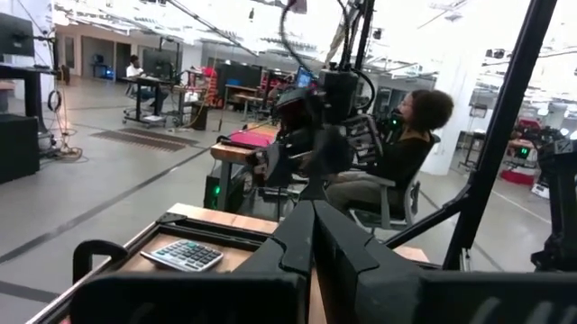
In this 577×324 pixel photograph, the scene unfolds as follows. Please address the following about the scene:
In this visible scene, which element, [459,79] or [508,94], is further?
[459,79]

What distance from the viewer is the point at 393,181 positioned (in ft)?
5.33

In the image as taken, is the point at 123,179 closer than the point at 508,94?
No

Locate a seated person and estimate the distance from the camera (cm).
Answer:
(396,162), 160.8 cm

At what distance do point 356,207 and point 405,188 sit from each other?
0.977 feet

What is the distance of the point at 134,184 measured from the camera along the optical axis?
310.9 centimetres

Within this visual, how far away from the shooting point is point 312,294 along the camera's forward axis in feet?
1.97

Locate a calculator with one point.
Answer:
(183, 256)

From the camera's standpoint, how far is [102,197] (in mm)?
2717

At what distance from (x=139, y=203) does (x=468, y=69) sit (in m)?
4.78

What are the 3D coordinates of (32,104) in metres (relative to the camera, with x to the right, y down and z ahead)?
(-3.051, -0.705, 3.421)

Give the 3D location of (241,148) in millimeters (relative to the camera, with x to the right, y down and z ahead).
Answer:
(-308, -96, 1835)

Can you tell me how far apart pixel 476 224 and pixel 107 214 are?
8.809ft

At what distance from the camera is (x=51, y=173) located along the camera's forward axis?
3059mm

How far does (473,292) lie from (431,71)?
5.41m

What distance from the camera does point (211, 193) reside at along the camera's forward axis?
2183mm

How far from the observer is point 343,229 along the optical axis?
0.08 meters

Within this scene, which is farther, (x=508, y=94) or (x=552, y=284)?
(x=508, y=94)

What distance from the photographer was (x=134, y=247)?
0.63 metres
